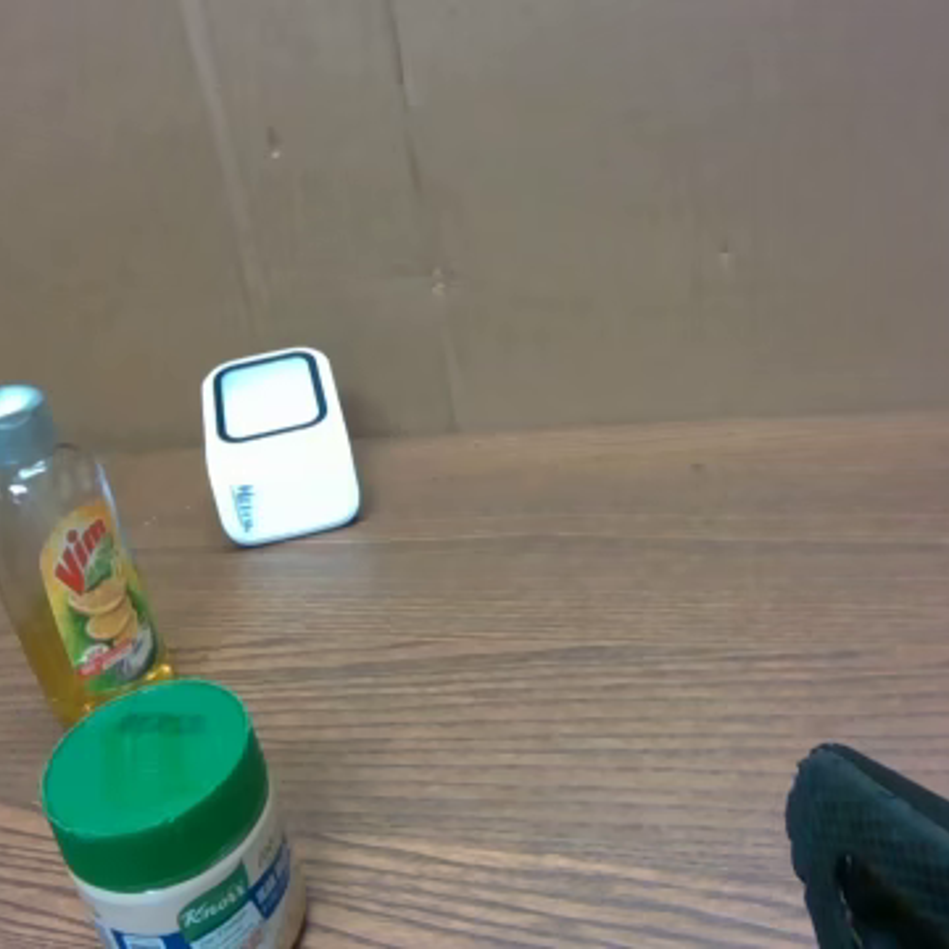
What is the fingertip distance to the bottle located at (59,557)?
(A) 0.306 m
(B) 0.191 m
(A)
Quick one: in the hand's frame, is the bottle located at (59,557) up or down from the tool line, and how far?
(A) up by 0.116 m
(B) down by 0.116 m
(B)
